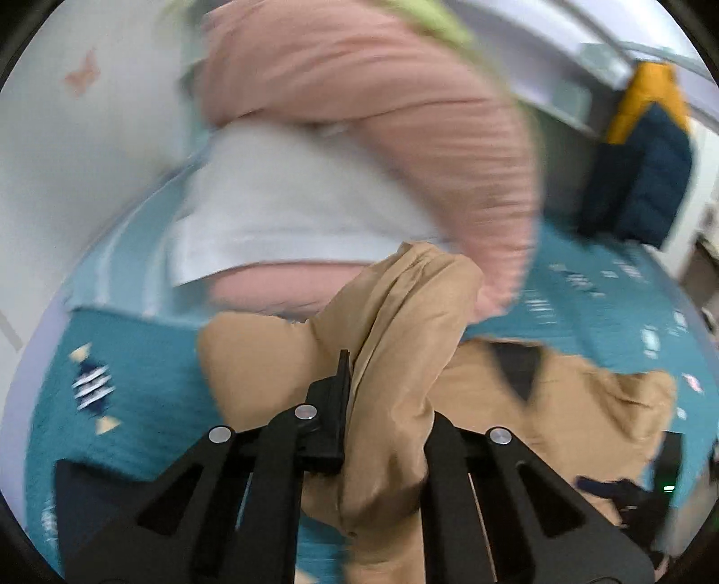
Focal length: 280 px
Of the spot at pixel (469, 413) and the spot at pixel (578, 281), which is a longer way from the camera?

the spot at pixel (578, 281)

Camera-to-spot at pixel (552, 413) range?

270 millimetres

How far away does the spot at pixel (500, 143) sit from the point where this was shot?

242 millimetres

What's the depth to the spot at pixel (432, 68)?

206 millimetres

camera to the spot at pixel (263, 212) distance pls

258 millimetres

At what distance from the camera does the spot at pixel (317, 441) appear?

72 millimetres

